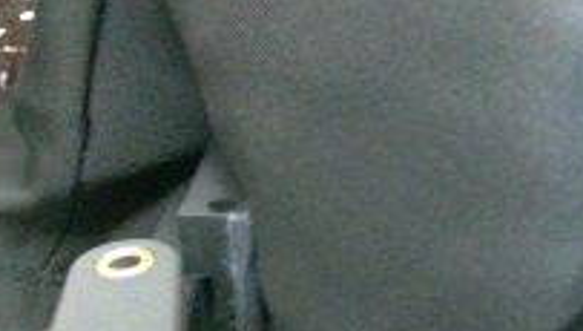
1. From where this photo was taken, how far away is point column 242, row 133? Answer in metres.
Maybe 0.085 metres.
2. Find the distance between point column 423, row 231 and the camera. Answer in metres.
The camera is 0.077 metres from point column 423, row 231.
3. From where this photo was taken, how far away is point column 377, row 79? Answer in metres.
0.077 metres, roughly.
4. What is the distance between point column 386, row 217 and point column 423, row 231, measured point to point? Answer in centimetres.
It comes to 0.5 centimetres.
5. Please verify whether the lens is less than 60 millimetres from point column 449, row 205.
no
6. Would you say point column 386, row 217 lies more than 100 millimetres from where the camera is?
no
